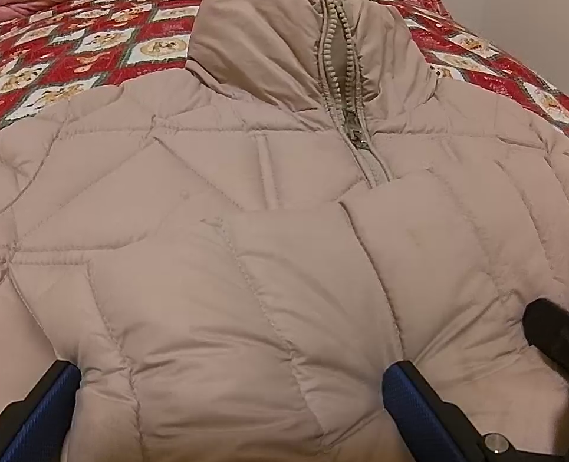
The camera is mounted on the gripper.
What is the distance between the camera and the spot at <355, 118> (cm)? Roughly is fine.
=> Approximately 19 centimeters.
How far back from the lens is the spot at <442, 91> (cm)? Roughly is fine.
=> 24 centimeters or so.
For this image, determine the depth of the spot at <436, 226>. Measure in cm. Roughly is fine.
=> About 12 centimeters from the camera.
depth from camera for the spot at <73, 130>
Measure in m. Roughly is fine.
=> About 0.17 meters from the camera.
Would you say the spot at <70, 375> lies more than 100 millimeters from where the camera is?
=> No
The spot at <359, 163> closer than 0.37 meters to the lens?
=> Yes
